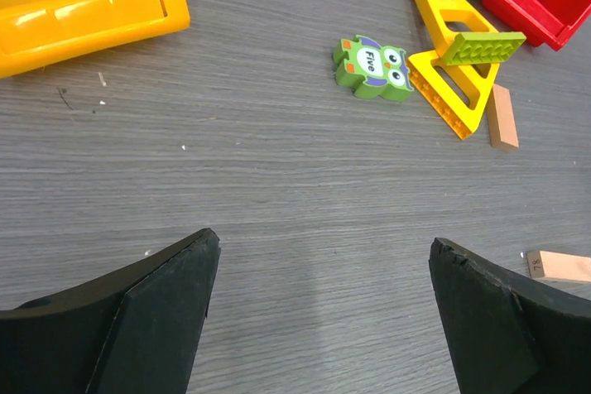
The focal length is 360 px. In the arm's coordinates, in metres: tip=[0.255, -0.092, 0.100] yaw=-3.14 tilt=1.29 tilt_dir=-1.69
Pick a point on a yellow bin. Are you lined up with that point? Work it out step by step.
Yellow bin: pixel (36, 32)
Where the gripper would land, going straight down: (266, 281)
Offset right in the picture ≈ -0.142 m
Offset up in the picture ≈ 0.114 m
Picture right, in the arm's axes = (cos(yaw), sin(yaw)) = (cos(-3.14), sin(-3.14)) = (-1.000, -0.002)
Picture up, in the arm's axes = (-sin(yaw), cos(yaw)) = (0.002, -1.000)
Move = offset right × picture right + offset up × picture up = -0.142 × (-1.000, -0.002) + 0.114 × (0.002, -1.000) = (0.142, -0.114) m
Goal = tip + move = (0.255, -0.092) + (0.142, -0.114) = (0.397, -0.206) m
Length of the move = √(0.142² + (-0.114)²) = 0.182 m
Lined up (within 0.02 m)? 0.182 ≥ 0.02, so no
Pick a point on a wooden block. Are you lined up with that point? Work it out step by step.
Wooden block: pixel (555, 266)
Where the gripper would land, going straight down: (266, 281)
Offset right in the picture ≈ 0.266 m
Offset up in the picture ≈ 0.030 m
Picture right, in the arm's axes = (cos(yaw), sin(yaw)) = (cos(-3.14), sin(-3.14)) = (-1.000, -0.002)
Picture up, in the arm's axes = (-sin(yaw), cos(yaw)) = (0.002, -1.000)
Move = offset right × picture right + offset up × picture up = 0.266 × (-1.000, -0.002) + 0.030 × (0.002, -1.000) = (-0.266, -0.031) m
Goal = tip + move = (0.255, -0.092) + (-0.266, -0.031) = (-0.011, -0.123) m
Length of the move = √((-0.266)² + (-0.031)²) = 0.268 m
Lined up (within 0.02 m)? 0.268 ≥ 0.02, so no
